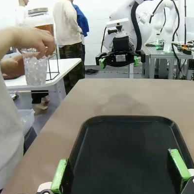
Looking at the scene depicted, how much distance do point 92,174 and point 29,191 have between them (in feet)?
0.447

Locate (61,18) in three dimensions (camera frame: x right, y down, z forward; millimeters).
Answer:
(-463, -963, 2027)

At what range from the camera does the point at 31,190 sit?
12.02 inches

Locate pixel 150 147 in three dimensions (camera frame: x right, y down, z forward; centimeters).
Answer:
(12.9, 12.2, 40.3)

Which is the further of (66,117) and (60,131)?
(66,117)

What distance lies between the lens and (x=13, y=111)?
0.463m

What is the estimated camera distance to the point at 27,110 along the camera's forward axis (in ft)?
4.704

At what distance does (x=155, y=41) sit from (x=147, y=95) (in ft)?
8.465

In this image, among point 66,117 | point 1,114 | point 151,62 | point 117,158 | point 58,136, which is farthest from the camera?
point 151,62

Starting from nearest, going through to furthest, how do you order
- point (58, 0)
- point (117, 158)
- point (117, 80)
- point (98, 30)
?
point (117, 158) < point (117, 80) < point (58, 0) < point (98, 30)

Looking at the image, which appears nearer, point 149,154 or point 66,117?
point 149,154

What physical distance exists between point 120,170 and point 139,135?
0.433 ft

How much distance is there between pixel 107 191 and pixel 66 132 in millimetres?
232

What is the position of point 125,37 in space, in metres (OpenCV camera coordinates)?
(0.091, -0.199, 0.562)

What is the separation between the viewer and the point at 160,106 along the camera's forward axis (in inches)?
23.14

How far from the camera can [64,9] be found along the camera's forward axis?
199.0 centimetres

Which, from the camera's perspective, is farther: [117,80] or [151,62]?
[151,62]

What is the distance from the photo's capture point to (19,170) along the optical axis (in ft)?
1.173

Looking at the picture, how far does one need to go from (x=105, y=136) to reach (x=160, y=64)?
2.231m

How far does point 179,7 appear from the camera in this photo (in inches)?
94.52

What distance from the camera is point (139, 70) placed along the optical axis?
10.451 feet

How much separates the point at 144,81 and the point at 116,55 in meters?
0.339

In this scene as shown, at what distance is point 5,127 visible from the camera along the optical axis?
1.375 ft
